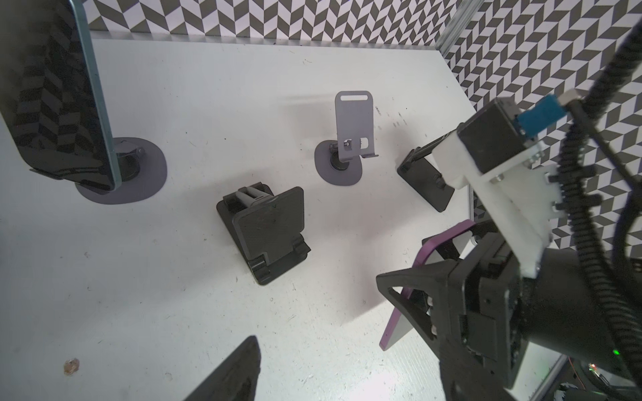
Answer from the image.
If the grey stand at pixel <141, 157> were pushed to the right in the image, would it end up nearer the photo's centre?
yes
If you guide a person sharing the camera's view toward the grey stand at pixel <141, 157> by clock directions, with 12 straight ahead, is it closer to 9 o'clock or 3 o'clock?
9 o'clock
